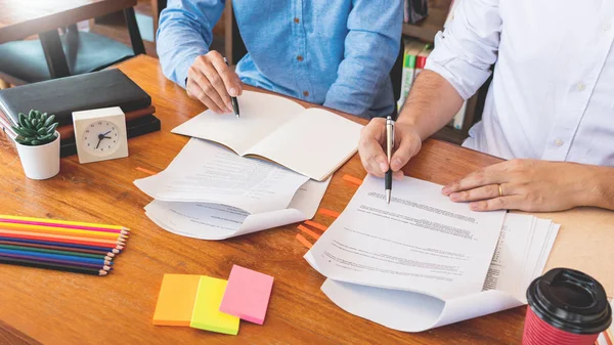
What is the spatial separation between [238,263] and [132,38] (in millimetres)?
1704

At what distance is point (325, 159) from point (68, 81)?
0.56 meters

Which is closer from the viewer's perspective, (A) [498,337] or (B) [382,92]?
(A) [498,337]

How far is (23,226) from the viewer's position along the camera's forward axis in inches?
34.7

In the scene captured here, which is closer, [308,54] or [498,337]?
[498,337]

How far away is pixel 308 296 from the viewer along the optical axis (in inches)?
31.6

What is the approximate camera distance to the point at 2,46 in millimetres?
2367

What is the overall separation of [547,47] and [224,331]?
37.4 inches

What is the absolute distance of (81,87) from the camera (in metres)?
1.17

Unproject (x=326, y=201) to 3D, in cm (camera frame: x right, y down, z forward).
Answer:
(3, 5, 101)

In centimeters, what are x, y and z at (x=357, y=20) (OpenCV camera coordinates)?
(13, -40, 152)

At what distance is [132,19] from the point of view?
2285 mm

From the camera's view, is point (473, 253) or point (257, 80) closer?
point (473, 253)

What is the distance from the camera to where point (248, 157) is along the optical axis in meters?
1.11

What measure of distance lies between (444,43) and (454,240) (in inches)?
27.0

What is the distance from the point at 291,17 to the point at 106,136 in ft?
2.32

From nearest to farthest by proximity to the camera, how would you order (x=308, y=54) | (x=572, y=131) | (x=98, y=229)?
(x=98, y=229), (x=572, y=131), (x=308, y=54)

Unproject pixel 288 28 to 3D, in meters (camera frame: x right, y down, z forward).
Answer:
(-0.05, -0.40, 1.61)

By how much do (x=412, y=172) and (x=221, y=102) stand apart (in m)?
0.44

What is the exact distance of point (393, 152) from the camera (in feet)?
3.66

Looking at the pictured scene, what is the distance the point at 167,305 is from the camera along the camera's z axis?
0.77 metres

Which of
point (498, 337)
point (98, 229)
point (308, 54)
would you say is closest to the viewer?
point (498, 337)

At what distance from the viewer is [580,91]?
1.23m
